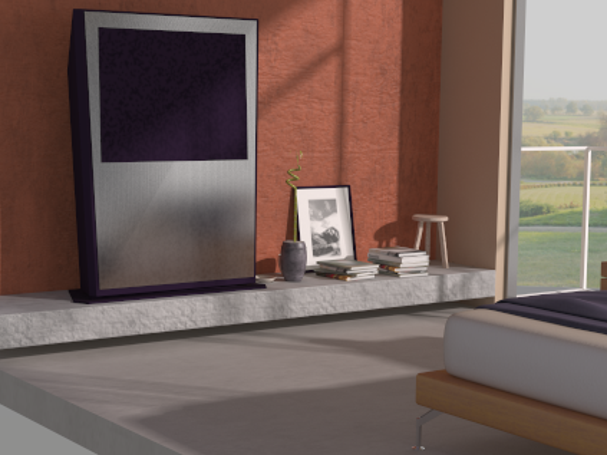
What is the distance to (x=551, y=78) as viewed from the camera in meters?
25.1

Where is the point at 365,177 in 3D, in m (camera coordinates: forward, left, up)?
(8.55, -0.41, 0.34)

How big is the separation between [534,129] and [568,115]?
0.72m

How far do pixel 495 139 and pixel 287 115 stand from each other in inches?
56.2

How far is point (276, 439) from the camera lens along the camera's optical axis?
5.27m

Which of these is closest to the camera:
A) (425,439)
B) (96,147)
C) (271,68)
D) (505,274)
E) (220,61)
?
(425,439)

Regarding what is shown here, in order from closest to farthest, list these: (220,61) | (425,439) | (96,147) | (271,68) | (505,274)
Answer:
(425,439), (96,147), (220,61), (271,68), (505,274)

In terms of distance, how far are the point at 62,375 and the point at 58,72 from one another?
1800mm

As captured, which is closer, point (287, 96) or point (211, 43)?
point (211, 43)

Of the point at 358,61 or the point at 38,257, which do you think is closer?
the point at 38,257

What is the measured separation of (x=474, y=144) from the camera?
8640 mm

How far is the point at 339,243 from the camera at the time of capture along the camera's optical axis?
836 cm

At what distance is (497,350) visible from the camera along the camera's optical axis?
4869 mm

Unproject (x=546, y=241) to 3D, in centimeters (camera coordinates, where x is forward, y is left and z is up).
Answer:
(2545, -478, -28)

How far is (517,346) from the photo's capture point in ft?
15.7

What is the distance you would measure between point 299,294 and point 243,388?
148 centimetres

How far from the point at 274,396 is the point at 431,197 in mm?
3251

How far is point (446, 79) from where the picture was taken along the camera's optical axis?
28.9 feet

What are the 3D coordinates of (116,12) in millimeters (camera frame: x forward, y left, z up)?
(6869, 1019, 1175)

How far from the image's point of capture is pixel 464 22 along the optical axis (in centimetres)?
866

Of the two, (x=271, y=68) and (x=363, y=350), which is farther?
(x=271, y=68)

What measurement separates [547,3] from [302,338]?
18.8 metres

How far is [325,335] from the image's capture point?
7.56m
